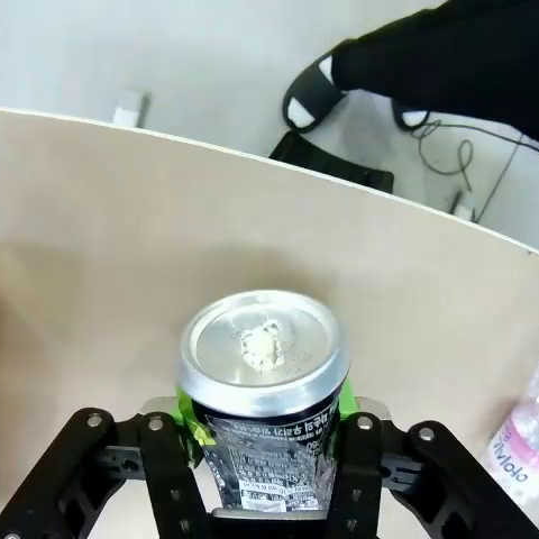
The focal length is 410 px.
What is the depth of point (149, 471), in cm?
9.0
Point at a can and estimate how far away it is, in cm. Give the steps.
Location: (265, 359)
Opposite edges: (181, 393), (337, 406)
Apparent span = sqrt((337 - 181)^2 + (406 - 393)^2) = 157 px
Real span ≈ 4.4 cm
Distance from the camera = focal length * real span / apparent span = 410 * 4.4 / 157 = 11.5 cm
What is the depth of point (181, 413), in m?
0.114
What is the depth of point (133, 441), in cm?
10.3
